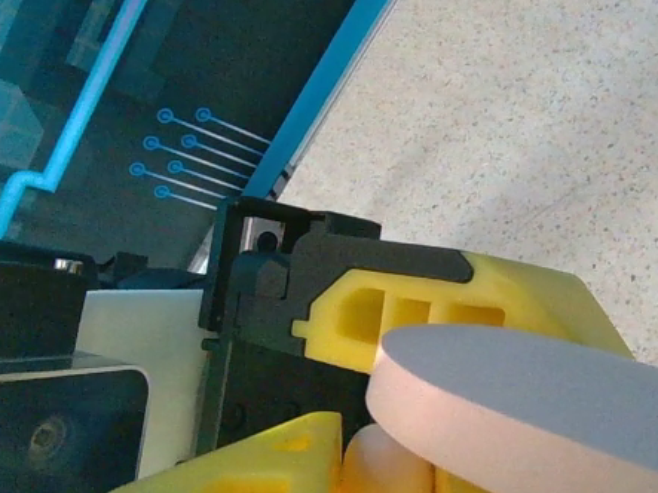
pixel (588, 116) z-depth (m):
0.414
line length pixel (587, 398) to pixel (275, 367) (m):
0.087
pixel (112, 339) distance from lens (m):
0.133
